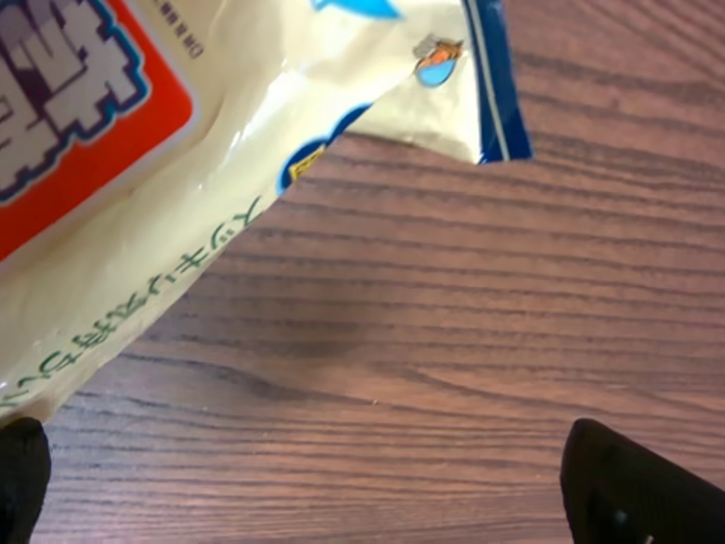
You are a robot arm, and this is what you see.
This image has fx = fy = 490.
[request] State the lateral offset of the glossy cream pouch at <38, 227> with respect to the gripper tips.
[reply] The off-center distance of the glossy cream pouch at <38, 227> from the gripper centerline is 1.4 in to the left.
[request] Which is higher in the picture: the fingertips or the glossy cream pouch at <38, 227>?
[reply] The glossy cream pouch at <38, 227> is higher in the picture.
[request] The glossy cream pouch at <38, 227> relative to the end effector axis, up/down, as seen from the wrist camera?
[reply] In the end effector frame, the vertical misalignment between the approach axis and the glossy cream pouch at <38, 227> is 1.8 in up.
